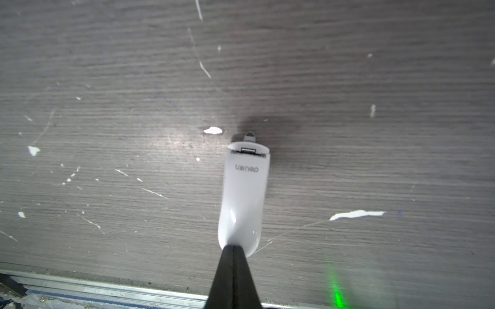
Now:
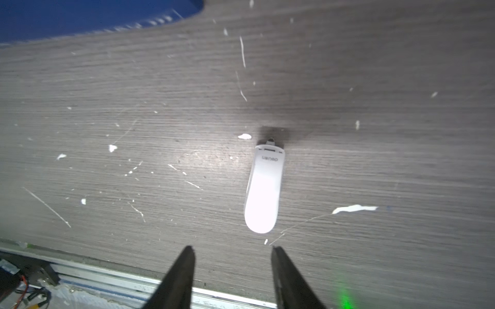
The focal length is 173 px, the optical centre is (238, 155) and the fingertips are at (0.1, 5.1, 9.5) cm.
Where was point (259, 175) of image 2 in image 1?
[234, 188]
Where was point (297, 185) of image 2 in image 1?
[286, 190]
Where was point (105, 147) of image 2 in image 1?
[24, 150]
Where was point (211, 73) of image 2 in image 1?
[149, 31]
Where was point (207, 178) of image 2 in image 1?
[170, 184]
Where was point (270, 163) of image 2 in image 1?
[248, 174]
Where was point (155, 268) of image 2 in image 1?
[130, 277]
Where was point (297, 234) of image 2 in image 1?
[287, 241]
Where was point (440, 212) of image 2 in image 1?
[460, 215]
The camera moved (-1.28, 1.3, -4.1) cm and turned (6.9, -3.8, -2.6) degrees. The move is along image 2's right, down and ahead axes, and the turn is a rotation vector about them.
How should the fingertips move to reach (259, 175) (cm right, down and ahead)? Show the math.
In image 1: (234, 188)
Lens distortion: small
With the camera's turn undone = (234, 188) rotated by (-6.9, 3.8, 2.6) degrees = (244, 210)
Disparity in y = 210 − 175 = 35 px
Pixels from centre = 210 − 155 = 55 px
Depth = (focal length × move down − pixels from centre × move ahead) ÷ disparity = (173 × 1.3 − 55 × (-4.1)) ÷ 35 = (224.9 − (-225.5)) ÷ 35 = 450.4 ÷ 35 = 12.9 cm
Right of the camera ≈ 1.6 cm
Down from the camera ≈ 1.3 cm
From the fingertips = (right, down, depth) − fingertips = (1.6, 1.3, 12.9) − (0.1, 5.1, 9.5) = (1.5, -3.8, 3.4) cm
Between the fingers? no
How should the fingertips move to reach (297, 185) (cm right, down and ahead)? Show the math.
In image 1: (286, 190)
Lens distortion: small
With the camera's turn undone = (286, 190) rotated by (-6.9, 3.8, 2.6) degrees = (298, 216)
Disparity in y = 216 − 185 = 31 px
Pixels from centre = 216 − 155 = 61 px
Depth = (focal length × move down − pixels from centre × move ahead) ÷ disparity = (173 × 1.3 − 61 × (-4.1)) ÷ 31 = (224.9 − (-250.1)) ÷ 31 = 475 ÷ 31 = 15.3 cm
Right of the camera ≈ 5.2 cm
Down from the camera ≈ 2.5 cm
From the fingertips = (right, down, depth) − fingertips = (5.2, 2.5, 15.3) − (0.1, 5.1, 9.5) = (5.1, -2.6, 5.8) cm
Between the fingers? no
